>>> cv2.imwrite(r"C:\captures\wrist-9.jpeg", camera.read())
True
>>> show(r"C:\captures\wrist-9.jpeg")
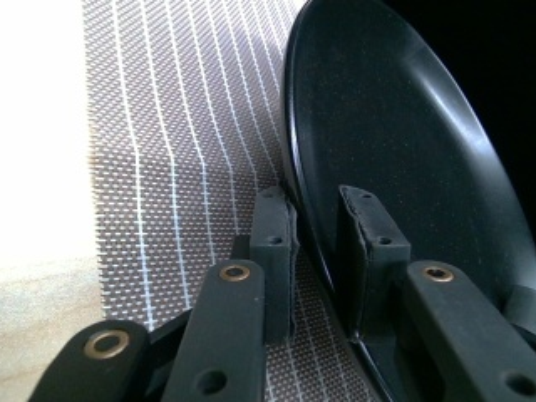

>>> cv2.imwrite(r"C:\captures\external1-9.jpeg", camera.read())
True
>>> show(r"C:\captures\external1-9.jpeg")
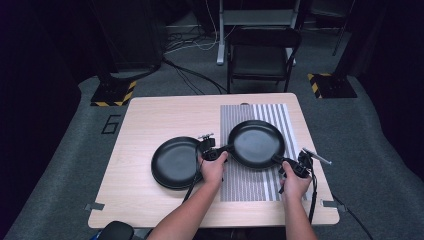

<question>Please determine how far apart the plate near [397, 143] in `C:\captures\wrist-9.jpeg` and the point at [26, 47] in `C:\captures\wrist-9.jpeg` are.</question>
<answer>17 centimeters</answer>
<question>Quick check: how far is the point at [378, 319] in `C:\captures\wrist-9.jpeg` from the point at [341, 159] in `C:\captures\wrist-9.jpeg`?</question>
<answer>10 centimeters</answer>
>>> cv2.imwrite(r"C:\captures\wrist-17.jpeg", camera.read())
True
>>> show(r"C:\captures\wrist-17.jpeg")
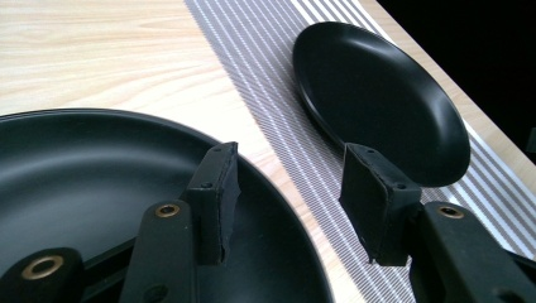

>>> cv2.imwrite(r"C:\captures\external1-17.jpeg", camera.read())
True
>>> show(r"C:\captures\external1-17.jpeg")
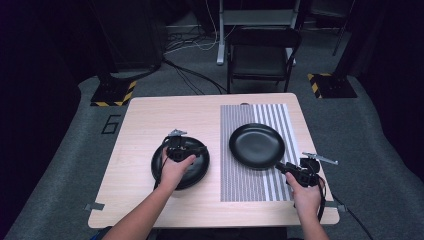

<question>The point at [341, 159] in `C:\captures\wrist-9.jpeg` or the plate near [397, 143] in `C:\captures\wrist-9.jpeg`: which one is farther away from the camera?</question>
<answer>the plate near [397, 143] in `C:\captures\wrist-9.jpeg`</answer>
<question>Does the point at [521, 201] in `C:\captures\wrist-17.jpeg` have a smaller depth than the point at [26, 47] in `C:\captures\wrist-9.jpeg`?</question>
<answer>no</answer>
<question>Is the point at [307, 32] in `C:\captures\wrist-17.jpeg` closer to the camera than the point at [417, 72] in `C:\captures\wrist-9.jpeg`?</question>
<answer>no</answer>
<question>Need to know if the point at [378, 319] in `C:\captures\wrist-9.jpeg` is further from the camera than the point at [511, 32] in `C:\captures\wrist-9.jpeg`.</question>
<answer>no</answer>
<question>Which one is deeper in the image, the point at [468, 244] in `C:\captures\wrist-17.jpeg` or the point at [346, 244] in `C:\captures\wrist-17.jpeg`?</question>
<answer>the point at [346, 244] in `C:\captures\wrist-17.jpeg`</answer>
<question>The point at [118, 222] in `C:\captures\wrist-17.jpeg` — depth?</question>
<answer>15 centimeters</answer>
